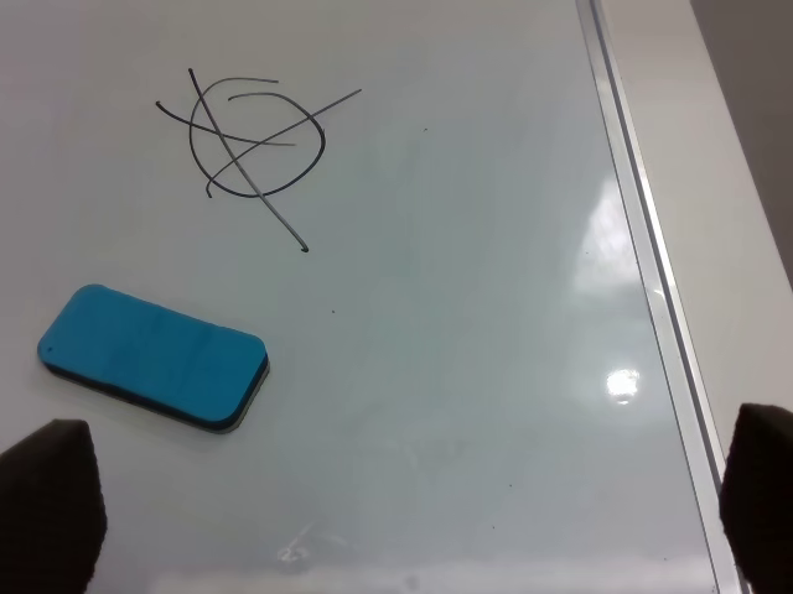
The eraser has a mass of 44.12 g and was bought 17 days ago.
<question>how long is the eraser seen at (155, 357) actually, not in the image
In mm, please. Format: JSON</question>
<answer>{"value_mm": 109}</answer>
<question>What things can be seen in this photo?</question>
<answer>There is an eraser, a shiny white board with a metal-look edge strip, some scribbled lines, and two dark gripper fingers at the edges.</answer>
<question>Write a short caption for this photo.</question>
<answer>Eraser near a scribble on a whiteboard</answer>
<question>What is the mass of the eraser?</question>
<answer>44.12 g</answer>
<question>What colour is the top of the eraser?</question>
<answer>The top of the eraser is blue.</answer>
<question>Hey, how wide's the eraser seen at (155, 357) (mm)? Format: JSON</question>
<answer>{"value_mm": 51}</answer>
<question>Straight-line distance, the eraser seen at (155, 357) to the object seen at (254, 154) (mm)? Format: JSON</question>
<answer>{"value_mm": 164}</answer>
